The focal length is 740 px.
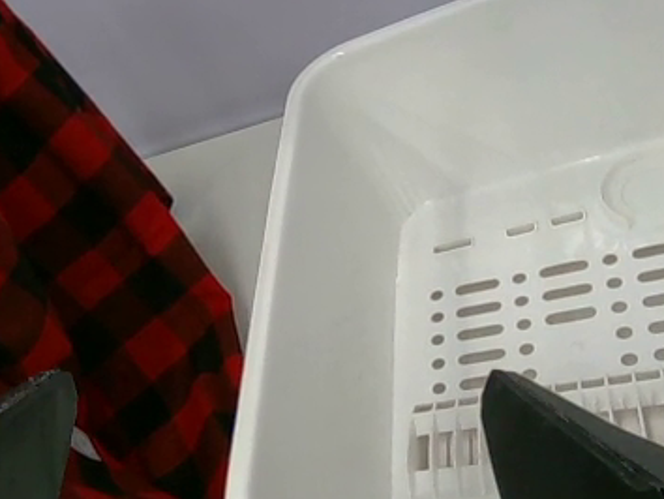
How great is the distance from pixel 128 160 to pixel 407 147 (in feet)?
0.707

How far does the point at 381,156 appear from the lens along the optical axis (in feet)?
1.791

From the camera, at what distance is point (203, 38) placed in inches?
29.66

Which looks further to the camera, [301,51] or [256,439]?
[301,51]

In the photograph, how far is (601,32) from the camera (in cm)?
47.1

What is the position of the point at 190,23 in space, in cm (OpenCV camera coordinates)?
(-14.3, -22.6, 74.0)

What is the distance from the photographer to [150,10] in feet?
2.399

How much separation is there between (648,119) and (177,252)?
0.356 meters

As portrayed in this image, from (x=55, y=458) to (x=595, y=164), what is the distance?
18.75 inches

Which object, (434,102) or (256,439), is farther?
(434,102)

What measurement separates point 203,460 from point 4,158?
25.7 cm

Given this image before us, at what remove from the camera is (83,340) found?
1.721 feet

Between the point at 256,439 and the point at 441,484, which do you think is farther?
the point at 441,484

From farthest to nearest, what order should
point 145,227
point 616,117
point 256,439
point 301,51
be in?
1. point 301,51
2. point 145,227
3. point 616,117
4. point 256,439

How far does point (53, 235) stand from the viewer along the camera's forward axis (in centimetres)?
51.7

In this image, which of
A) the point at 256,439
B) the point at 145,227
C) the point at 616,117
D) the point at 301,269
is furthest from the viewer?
the point at 145,227

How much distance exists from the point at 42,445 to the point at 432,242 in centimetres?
44.8

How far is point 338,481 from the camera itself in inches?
15.54

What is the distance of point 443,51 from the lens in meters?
0.490

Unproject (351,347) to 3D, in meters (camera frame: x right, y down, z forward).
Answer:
(0.012, 0.061, 0.454)

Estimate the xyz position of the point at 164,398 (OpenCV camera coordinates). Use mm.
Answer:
(-128, 113, 547)

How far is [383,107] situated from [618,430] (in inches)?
17.00

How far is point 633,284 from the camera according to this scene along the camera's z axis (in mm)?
465
